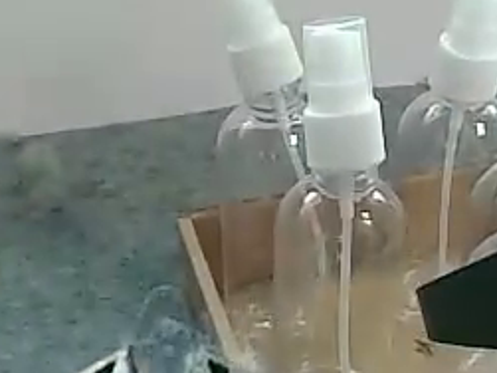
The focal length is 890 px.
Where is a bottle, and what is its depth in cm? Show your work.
Location: (339, 219)
Endpoints: (275, 222), (404, 226)
Size in pixels = √((404 − 275)² + (226 − 222)²) = 129 px
Real size ≈ 4.0 cm
Depth = focal length × real size ÷ size in pixels = 890 × 4.0 ÷ 129 = 27.6 cm
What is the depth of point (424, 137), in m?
0.315
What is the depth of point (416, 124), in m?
0.316
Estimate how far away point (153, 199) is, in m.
0.444
